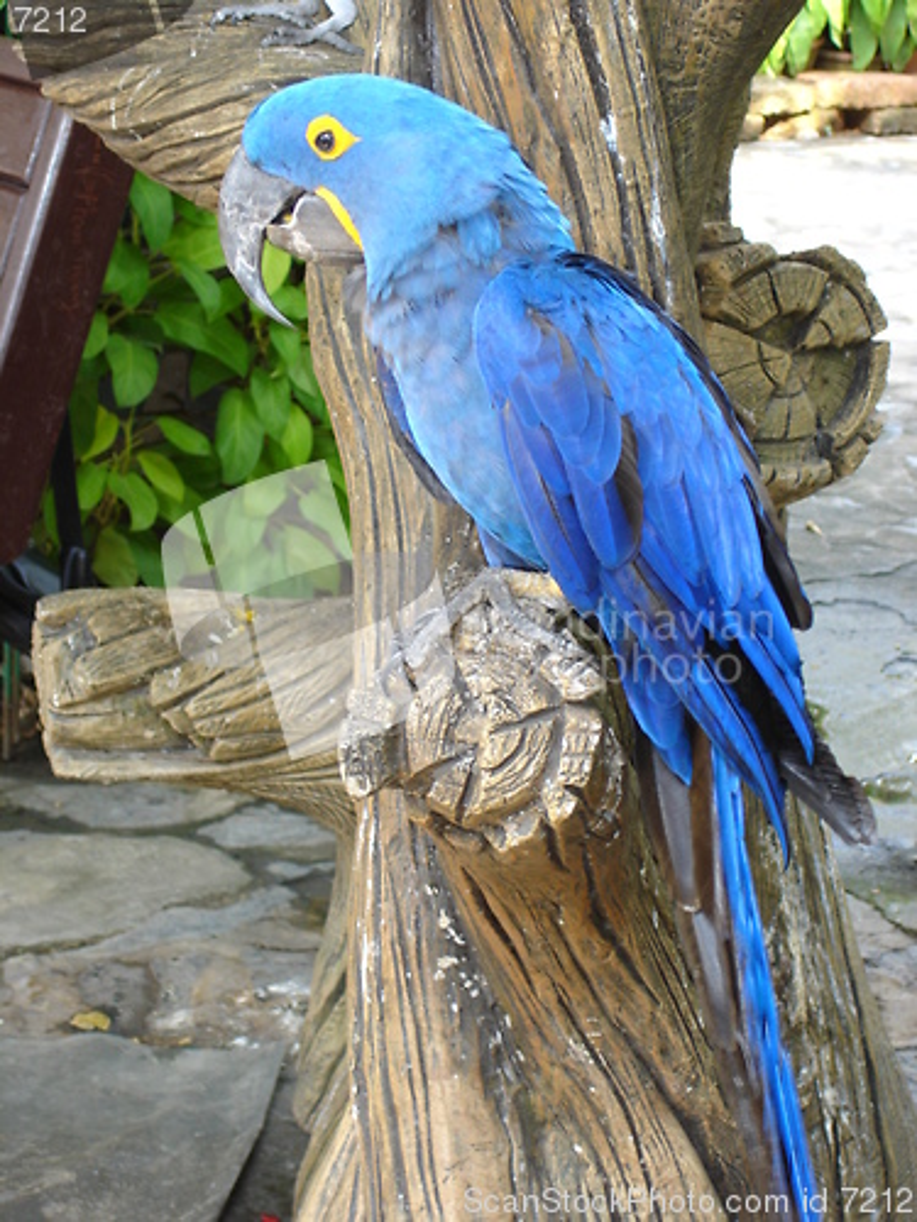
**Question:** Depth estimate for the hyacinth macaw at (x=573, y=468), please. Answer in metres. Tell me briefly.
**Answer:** 1.63 m from the camera.

